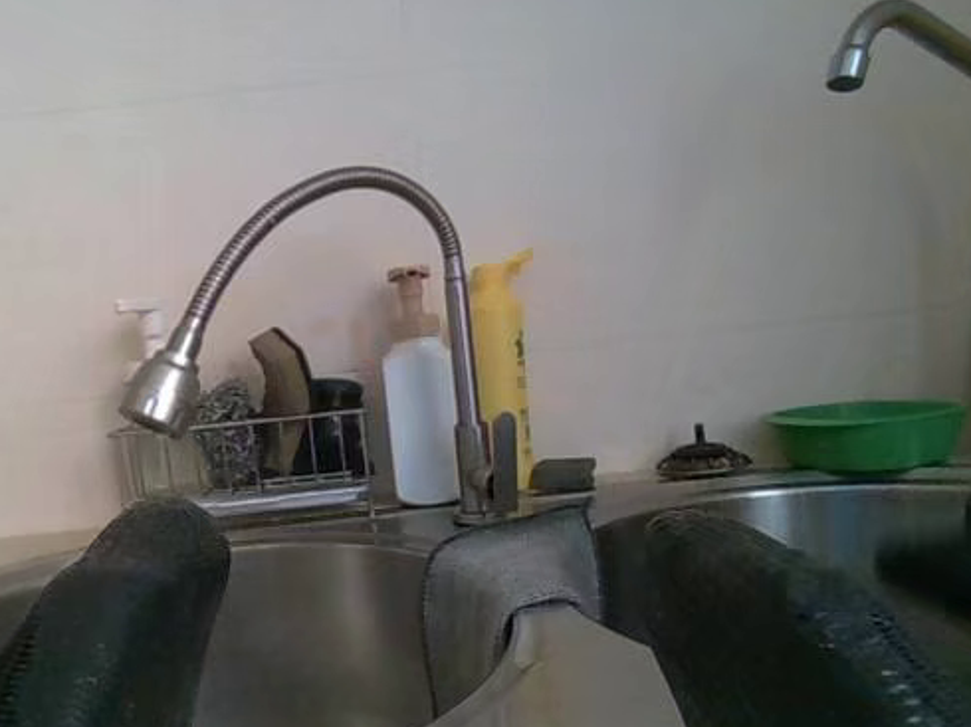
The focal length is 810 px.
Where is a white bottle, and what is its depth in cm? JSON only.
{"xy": [417, 365], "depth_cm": 64.9}
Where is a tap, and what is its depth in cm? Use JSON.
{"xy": [904, 16], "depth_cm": 54.8}
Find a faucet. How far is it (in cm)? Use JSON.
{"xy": [161, 395], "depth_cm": 45.7}
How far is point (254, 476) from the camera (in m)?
0.664
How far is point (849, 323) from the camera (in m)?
0.754
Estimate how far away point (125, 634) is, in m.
0.069
